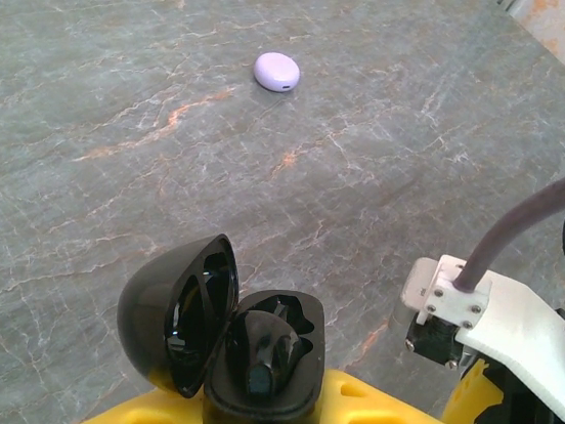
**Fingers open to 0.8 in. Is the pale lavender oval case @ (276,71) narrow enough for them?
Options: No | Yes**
No

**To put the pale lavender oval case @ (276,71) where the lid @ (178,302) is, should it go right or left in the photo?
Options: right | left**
left

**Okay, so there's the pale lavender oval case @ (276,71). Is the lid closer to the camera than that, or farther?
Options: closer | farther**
closer

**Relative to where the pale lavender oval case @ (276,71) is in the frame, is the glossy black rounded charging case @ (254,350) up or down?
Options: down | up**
down

